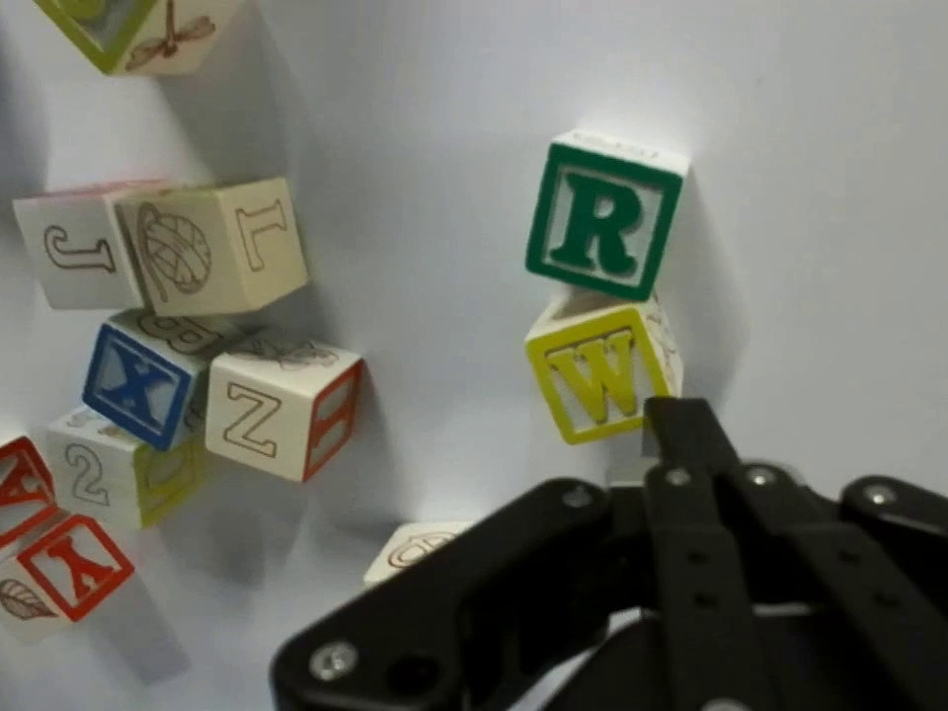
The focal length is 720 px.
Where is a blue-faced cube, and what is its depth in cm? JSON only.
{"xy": [156, 352], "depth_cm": 20.2}
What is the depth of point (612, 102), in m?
0.183
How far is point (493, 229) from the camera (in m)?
0.202
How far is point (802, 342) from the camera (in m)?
0.195
